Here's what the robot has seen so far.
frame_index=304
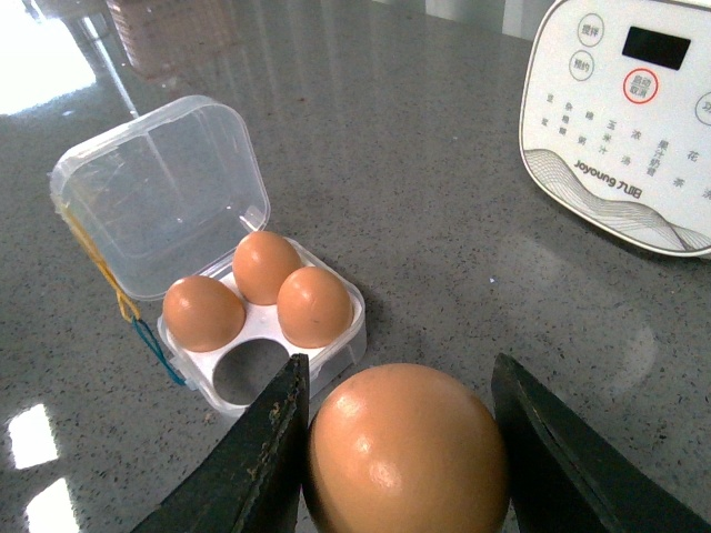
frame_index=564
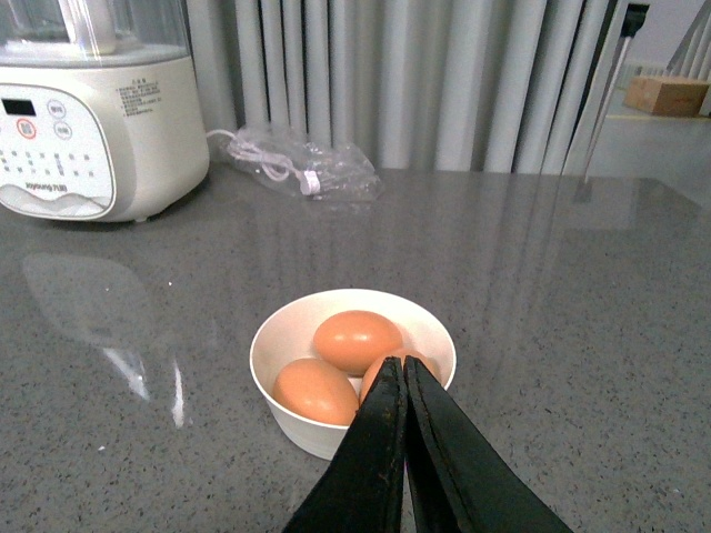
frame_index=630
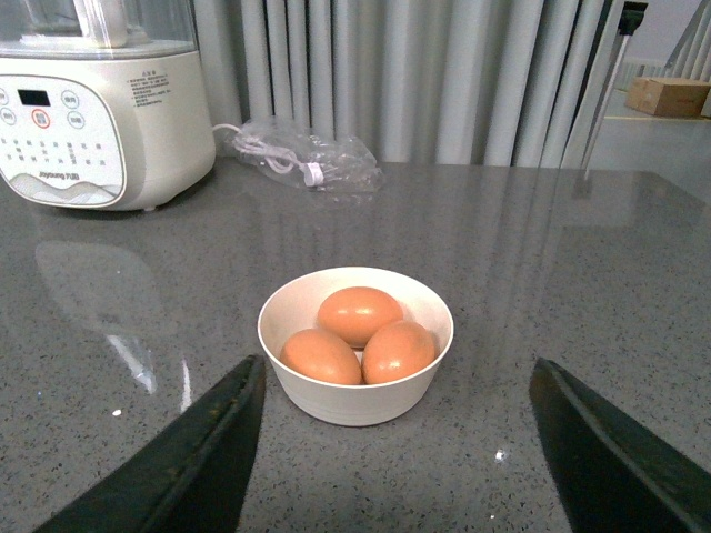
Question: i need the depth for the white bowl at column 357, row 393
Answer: 0.229 m

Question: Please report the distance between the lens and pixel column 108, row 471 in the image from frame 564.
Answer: 0.238 m

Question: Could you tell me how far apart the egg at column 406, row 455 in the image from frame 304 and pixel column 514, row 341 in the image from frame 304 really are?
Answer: 0.205 m

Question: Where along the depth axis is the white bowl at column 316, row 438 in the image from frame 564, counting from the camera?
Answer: 0.224 m

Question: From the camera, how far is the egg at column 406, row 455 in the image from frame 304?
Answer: 0.078 m

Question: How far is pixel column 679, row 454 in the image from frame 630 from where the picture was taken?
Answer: 0.070 m

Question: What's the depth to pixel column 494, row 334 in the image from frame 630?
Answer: 0.335 m

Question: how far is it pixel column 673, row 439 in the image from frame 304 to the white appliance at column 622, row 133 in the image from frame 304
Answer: 0.163 m

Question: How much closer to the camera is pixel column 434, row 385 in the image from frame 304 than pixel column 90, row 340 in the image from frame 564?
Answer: 0.242 m

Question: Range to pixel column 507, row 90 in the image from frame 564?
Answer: 0.642 m

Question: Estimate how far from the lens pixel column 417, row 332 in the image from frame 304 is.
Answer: 0.278 m

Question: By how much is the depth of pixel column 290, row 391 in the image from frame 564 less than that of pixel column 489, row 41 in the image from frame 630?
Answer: 0.391 m

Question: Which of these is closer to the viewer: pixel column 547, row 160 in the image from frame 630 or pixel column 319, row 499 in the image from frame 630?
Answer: pixel column 319, row 499 in the image from frame 630

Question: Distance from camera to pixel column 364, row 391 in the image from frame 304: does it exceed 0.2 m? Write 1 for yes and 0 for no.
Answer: 0

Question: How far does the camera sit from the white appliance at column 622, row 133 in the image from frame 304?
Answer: 0.247 m

